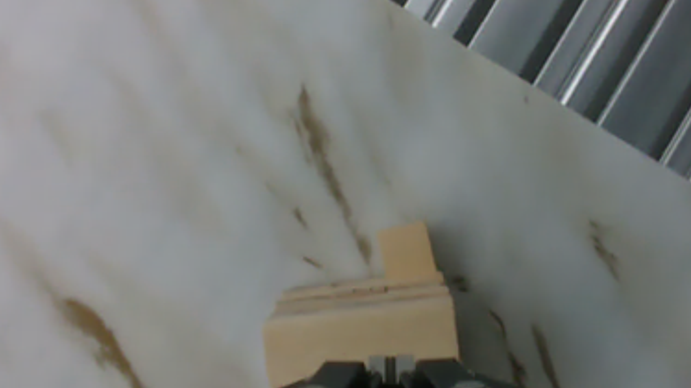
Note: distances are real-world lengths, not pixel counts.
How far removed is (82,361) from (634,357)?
27.7 cm

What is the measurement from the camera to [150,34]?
0.431 metres

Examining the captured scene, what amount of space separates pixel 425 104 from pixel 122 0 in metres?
0.164

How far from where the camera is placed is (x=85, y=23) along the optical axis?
43.2 cm

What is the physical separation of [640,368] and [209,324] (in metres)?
0.219

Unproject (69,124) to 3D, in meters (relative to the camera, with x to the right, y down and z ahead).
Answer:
(-0.139, -0.035, 0.432)

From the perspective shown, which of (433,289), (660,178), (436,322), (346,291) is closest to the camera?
(436,322)

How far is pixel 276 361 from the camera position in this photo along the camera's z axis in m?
0.327

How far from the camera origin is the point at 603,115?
1.396ft

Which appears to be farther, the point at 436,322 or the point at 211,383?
the point at 211,383

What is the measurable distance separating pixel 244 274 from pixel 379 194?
0.079 metres

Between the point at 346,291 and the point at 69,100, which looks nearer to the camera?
the point at 346,291

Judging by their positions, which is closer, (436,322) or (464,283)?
(436,322)

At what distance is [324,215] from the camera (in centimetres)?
42.8

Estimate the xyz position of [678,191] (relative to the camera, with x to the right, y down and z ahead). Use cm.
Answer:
(17.3, -0.1, 42.3)

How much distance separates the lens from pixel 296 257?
429mm

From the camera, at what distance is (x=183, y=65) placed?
43.1cm

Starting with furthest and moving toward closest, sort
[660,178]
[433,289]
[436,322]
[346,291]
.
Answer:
[660,178]
[346,291]
[433,289]
[436,322]

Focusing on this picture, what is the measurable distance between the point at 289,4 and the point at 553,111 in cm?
14.8

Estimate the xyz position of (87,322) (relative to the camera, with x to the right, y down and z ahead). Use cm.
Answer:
(-12.7, 6.3, 43.1)

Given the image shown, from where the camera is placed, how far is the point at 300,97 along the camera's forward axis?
1.407 feet

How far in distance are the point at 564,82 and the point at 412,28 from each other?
0.084 metres

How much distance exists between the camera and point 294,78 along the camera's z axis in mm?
429
